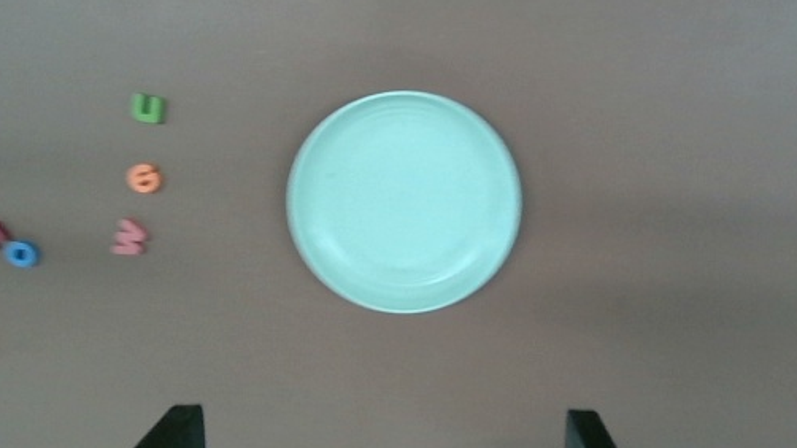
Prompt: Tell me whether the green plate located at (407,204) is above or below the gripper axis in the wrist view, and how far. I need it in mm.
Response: 10 mm up in the tool frame.

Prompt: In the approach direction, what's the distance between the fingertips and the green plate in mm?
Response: 394 mm in the pointing direction.

